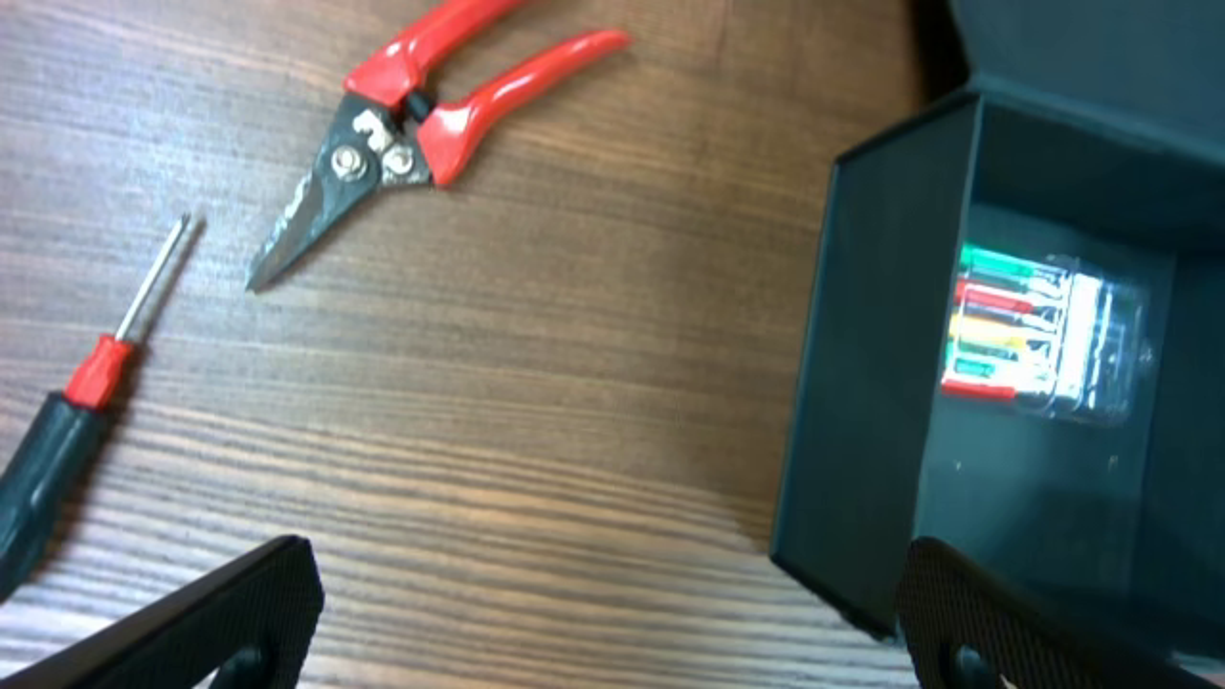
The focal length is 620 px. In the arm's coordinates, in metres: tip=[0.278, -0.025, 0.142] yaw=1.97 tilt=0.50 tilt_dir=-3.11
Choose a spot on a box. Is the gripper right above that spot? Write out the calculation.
Box: pixel (1061, 163)
Spot straight below the gripper: (534, 431)
Gap right in the image ≈ 0.194 m
Gap up in the image ≈ 0.106 m
Image right, in the arm's axes = (cos(yaw), sin(yaw)) = (cos(1.97), sin(1.97)) = (-0.389, 0.921)
Image up, in the arm's axes = (-sin(yaw), cos(yaw)) = (-0.921, -0.389)
Move = gap right × image right + gap up × image up = 0.194 × (-0.389, 0.921) + 0.106 × (-0.921, -0.389) = (-0.173, 0.137) m
New position = tip + move = (0.278, -0.025) + (-0.173, 0.137) = (0.105, 0.112) m
Distance to move = √((-0.173)² + 0.137²) = 0.221 m
Lined up (within 0.02 m)? 0.221 ≥ 0.02, so no
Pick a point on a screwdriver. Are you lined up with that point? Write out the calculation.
Screwdriver: pixel (62, 443)
Spot straight below the gripper: (534, 431)
Gap right in the image ≈ -0.158 m
Gap up in the image ≈ 0.001 m
Image right, in the arm's axes = (cos(yaw), sin(yaw)) = (cos(1.97), sin(1.97)) = (-0.389, 0.921)
Image up, in the arm's axes = (-sin(yaw), cos(yaw)) = (-0.921, -0.389)
Move = gap right × image right + gap up × image up = -0.158 × (-0.389, 0.921) + 0.001 × (-0.921, -0.389) = (0.061, -0.146) m
New position = tip + move = (0.278, -0.025) + (0.061, -0.146) = (0.339, -0.171) m
Distance to move = √(0.061² + (-0.146)²) = 0.158 m
Lined up (within 0.02 m)? 0.158 ≥ 0.02, so no
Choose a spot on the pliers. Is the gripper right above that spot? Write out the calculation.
Pliers: pixel (402, 140)
Spot straight below the gripper: (534, 431)
Gap right in the image ≈ -0.051 m
Gap up in the image ≈ 0.109 m
Image right, in the arm's axes = (cos(yaw), sin(yaw)) = (cos(1.97), sin(1.97)) = (-0.389, 0.921)
Image up, in the arm's axes = (-sin(yaw), cos(yaw)) = (-0.921, -0.389)
Move = gap right × image right + gap up × image up = -0.051 × (-0.389, 0.921) + 0.109 × (-0.921, -0.389) = (-0.081, -0.089) m
New position = tip + move = (0.278, -0.025) + (-0.081, -0.089) = (0.197, -0.114) m
Distance to move = √((-0.081)² + (-0.089)²) = 0.120 m
Lined up (within 0.02 m)? 0.120 ≥ 0.02, so no
